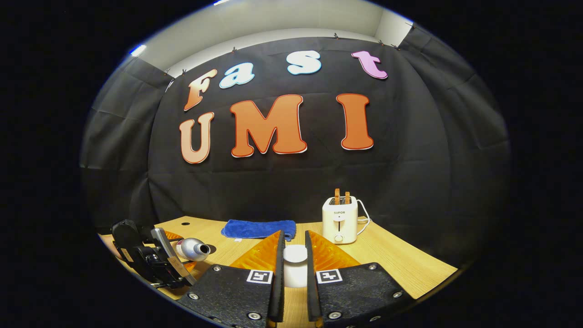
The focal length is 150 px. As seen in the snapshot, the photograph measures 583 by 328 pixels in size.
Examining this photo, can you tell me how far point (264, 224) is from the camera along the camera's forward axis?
24.90 inches

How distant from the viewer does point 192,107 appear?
0.687m

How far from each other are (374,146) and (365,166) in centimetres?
11.3

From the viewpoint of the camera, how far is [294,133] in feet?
2.027

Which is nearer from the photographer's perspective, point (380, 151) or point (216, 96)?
point (380, 151)

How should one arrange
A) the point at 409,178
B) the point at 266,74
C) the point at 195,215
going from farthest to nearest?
the point at 195,215
the point at 266,74
the point at 409,178

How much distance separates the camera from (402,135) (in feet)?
1.732

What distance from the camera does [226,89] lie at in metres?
0.652

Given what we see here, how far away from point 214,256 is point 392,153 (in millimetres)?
870

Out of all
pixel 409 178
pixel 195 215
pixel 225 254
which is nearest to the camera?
pixel 225 254

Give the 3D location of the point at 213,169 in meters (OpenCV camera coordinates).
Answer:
(-0.405, 0.011, 0.671)

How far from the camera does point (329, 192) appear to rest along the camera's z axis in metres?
0.630

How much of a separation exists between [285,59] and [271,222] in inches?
39.43

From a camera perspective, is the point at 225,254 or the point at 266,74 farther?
the point at 266,74

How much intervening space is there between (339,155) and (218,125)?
2.021 feet

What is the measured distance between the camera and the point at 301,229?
60.4 cm

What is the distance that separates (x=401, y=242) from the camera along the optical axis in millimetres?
316

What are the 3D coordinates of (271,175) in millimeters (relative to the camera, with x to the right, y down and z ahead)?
(-95, 37, 647)

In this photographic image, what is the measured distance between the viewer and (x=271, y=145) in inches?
25.00

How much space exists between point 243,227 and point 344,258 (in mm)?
625

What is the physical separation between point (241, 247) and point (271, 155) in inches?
18.05

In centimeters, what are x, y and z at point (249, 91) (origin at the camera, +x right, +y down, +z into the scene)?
(-22.4, -45.1, 63.5)

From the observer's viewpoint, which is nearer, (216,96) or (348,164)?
(348,164)
